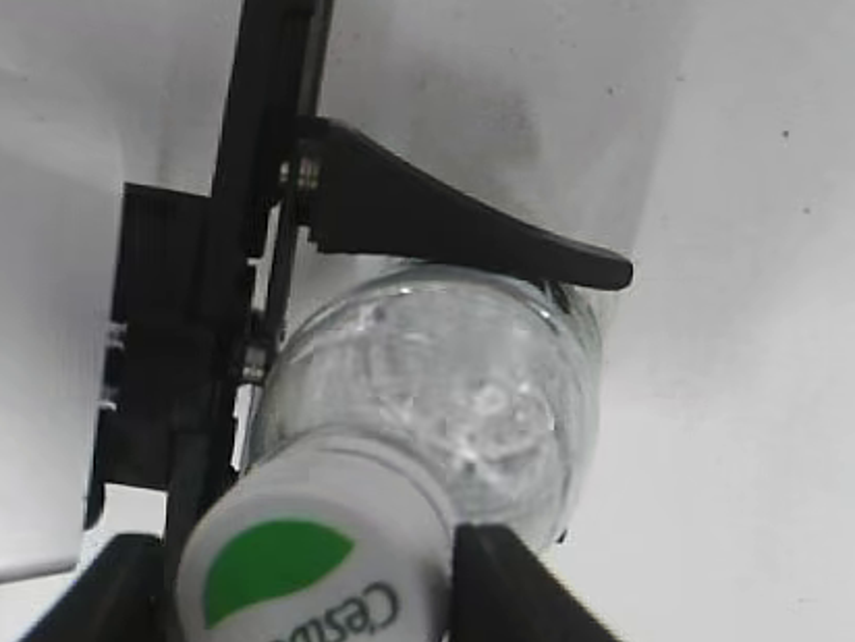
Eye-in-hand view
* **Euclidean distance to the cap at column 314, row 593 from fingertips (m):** 0.002
